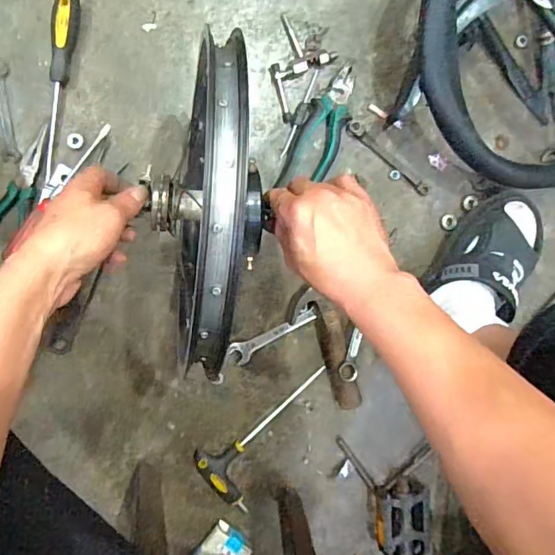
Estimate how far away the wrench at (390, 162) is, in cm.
64.9
